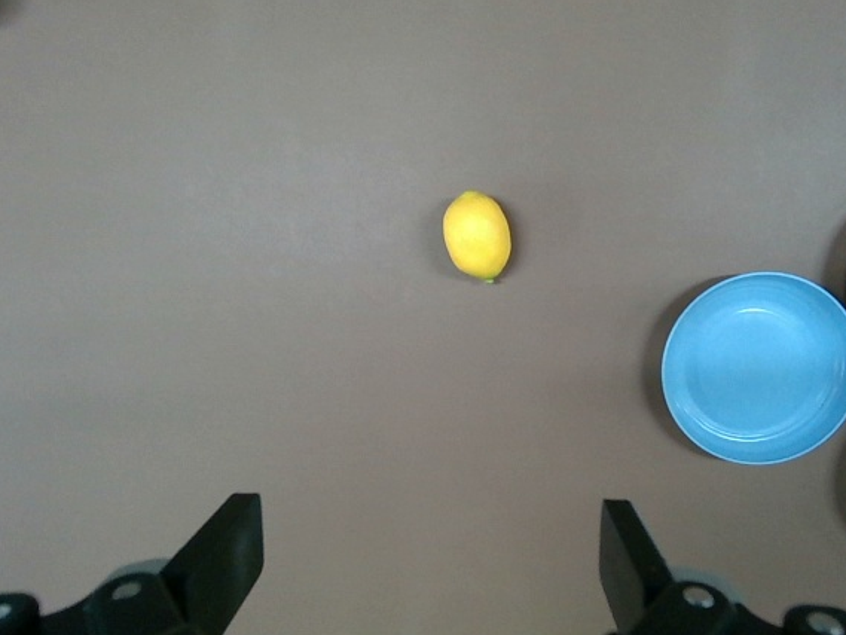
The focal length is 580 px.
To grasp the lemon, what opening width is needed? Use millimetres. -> 63 mm
